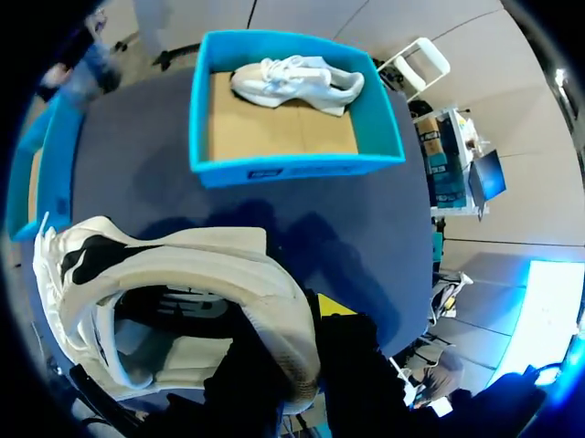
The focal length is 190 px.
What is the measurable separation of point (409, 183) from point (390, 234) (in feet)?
0.602

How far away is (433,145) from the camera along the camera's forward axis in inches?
43.53

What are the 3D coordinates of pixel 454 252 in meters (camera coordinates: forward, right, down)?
(1.566, 1.568, 0.294)

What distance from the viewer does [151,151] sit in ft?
0.917

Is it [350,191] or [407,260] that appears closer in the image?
[350,191]

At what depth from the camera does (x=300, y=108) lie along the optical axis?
0.394 m

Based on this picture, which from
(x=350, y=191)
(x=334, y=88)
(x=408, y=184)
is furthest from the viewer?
(x=408, y=184)

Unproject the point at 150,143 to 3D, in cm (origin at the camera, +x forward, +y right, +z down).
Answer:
(27.7, -32.4, -16.9)

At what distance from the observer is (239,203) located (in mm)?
356

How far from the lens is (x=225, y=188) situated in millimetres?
346

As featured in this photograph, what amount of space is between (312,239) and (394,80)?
2.405 metres

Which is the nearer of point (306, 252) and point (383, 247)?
point (306, 252)

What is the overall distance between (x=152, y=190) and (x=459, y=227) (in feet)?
7.417

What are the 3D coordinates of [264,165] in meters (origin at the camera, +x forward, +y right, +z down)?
(0.252, -0.056, -0.081)

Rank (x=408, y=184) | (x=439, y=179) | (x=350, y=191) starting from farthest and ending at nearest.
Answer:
(x=439, y=179), (x=408, y=184), (x=350, y=191)

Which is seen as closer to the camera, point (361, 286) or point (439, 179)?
point (361, 286)

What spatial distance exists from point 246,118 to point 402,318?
0.741m

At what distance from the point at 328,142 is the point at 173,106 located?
0.377 m

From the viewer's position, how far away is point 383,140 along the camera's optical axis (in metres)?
0.369

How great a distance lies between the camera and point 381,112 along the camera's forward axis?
0.349m

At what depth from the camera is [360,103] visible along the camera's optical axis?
398mm

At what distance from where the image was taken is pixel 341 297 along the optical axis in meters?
0.446

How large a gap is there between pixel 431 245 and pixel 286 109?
644 mm
